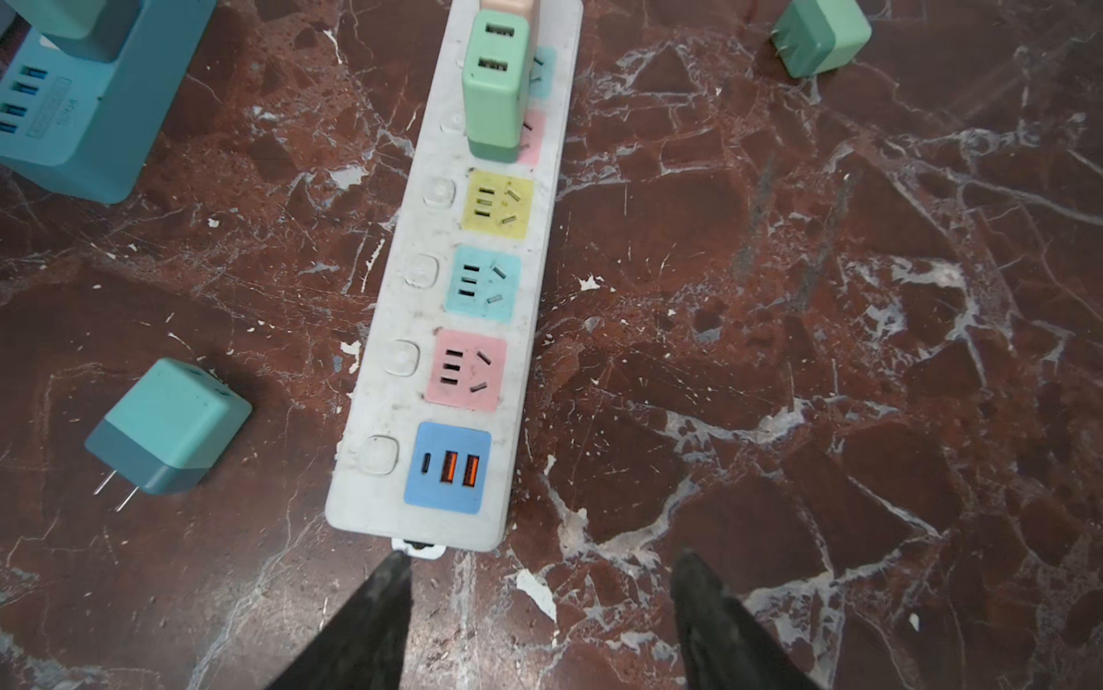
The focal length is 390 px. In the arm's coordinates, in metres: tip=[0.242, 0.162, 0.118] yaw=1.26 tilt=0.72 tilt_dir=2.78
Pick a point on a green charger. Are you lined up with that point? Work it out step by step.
Green charger: pixel (500, 61)
Going straight down, the gripper lands at: (523, 507)
Offset right in the picture ≈ -0.013 m
Offset up in the picture ≈ 0.181 m
Picture right, in the arm's axes = (cos(yaw), sin(yaw)) = (cos(1.26), sin(1.26)) = (0.306, 0.952)
Picture up, in the arm's axes = (-sin(yaw), cos(yaw)) = (-0.952, 0.306)
Move = offset right * picture right + offset up * picture up = -0.013 * (0.306, 0.952) + 0.181 * (-0.952, 0.306) = (-0.176, 0.043) m
New position = tip + move = (0.242, 0.162) + (-0.176, 0.043) = (0.066, 0.205) m
Distance to move = sqrt((-0.176)^2 + 0.043^2) = 0.181 m
Lined up (within 0.02 m)? 0.181 >= 0.02, so no
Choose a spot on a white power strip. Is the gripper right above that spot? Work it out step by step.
White power strip: pixel (396, 494)
Going straight down, the gripper lands at: (523, 507)
Offset right in the picture ≈ -0.057 m
Offset up in the picture ≈ 0.009 m
Picture right, in the arm's axes = (cos(yaw), sin(yaw)) = (cos(1.26), sin(1.26)) = (0.306, 0.952)
Picture up, in the arm's axes = (-sin(yaw), cos(yaw)) = (-0.952, 0.306)
Move = offset right * picture right + offset up * picture up = -0.057 * (0.306, 0.952) + 0.009 * (-0.952, 0.306) = (-0.026, -0.052) m
New position = tip + move = (0.242, 0.162) + (-0.026, -0.052) = (0.216, 0.110) m
Distance to move = sqrt((-0.026)^2 + (-0.052)^2) = 0.058 m
Lined up (within 0.02 m)? 0.058 >= 0.02, so no
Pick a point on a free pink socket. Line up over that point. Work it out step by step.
Free pink socket: pixel (469, 360)
Going straight down, the gripper lands at: (523, 507)
Offset right in the picture ≈ -0.027 m
Offset up in the picture ≈ 0.066 m
Picture right, in the arm's axes = (cos(yaw), sin(yaw)) = (cos(1.26), sin(1.26)) = (0.306, 0.952)
Picture up, in the arm's axes = (-sin(yaw), cos(yaw)) = (-0.952, 0.306)
Move = offset right * picture right + offset up * picture up = -0.027 * (0.306, 0.952) + 0.066 * (-0.952, 0.306) = (-0.071, -0.006) m
New position = tip + move = (0.242, 0.162) + (-0.071, -0.006) = (0.171, 0.156) m
Distance to move = sqrt((-0.071)^2 + (-0.006)^2) = 0.071 m
Lined up to begin with (within 0.02 m)? 0.071 >= 0.02, so no
